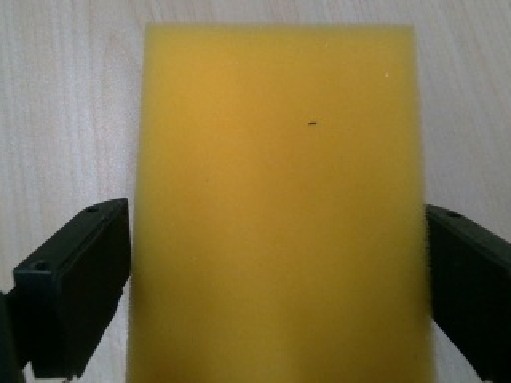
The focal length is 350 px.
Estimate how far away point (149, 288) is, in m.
0.072
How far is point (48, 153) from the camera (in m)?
0.121
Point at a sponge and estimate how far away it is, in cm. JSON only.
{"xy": [280, 208], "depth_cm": 7.1}
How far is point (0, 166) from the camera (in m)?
0.121
